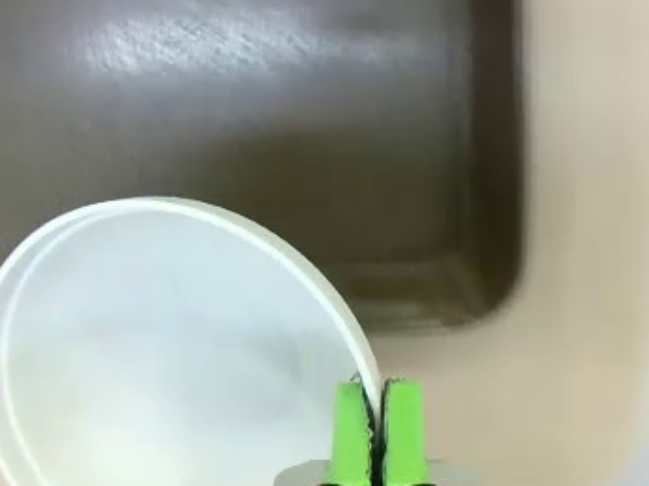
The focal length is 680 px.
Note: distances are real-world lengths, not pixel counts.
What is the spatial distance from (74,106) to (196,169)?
60mm

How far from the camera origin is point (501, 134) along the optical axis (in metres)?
0.257

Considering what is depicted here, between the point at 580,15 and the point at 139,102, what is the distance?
0.184 metres

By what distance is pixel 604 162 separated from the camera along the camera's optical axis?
271 millimetres

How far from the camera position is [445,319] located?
27.0 centimetres

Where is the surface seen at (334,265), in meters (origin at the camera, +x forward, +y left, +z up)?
(0.289, -0.004, -0.010)

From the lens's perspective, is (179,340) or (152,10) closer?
(179,340)

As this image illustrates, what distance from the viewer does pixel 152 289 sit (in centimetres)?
17.3

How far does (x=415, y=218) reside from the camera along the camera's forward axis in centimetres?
28.1

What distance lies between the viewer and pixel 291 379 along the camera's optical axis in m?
0.173

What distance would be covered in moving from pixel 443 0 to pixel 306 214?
104 millimetres

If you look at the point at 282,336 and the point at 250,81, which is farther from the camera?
the point at 250,81

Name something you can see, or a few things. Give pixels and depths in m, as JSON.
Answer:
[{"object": "tray", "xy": [194, 15], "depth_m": 0.259}, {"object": "bowl", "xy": [154, 355], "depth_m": 0.181}]

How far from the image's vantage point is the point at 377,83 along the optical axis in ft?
0.869

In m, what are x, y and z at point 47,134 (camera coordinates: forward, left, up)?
(0.278, 0.121, 0.047)

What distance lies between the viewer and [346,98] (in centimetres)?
26.7

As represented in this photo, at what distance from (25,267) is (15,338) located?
0.025 metres
